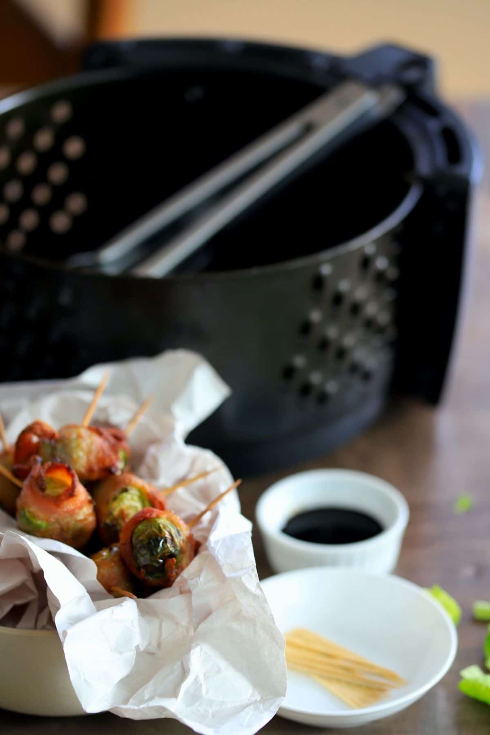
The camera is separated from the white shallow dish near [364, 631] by 69.9 centimeters.
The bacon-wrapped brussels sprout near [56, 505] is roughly 4.2 centimeters across.
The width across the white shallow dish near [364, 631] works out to 8.7 centimeters.
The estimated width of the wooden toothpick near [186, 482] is 0.2 centimeters.
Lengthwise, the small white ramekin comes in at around 7.7 centimeters.
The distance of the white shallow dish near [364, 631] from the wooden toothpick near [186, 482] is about 11.9 centimeters.
